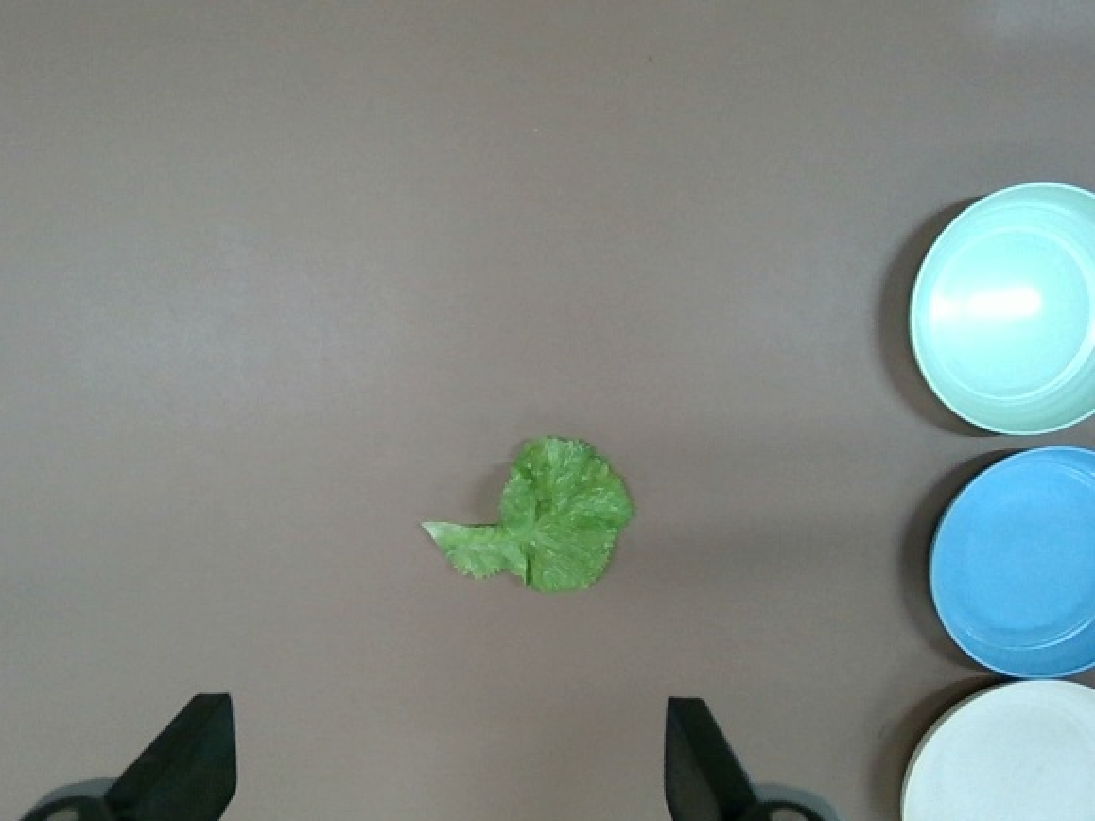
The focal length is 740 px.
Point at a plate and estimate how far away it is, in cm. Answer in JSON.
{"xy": [1005, 284], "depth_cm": 59.2}
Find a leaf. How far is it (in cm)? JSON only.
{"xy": [562, 506], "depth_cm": 60.9}
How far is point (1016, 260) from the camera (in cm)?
58.9
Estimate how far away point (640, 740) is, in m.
0.645
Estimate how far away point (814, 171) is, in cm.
59.0
